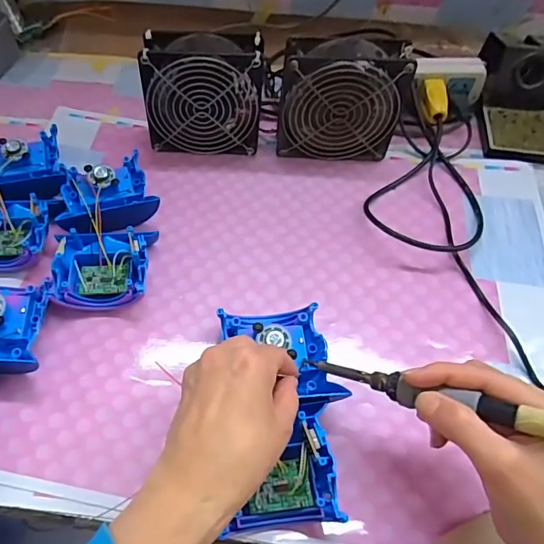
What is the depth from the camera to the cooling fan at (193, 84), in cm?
49.9
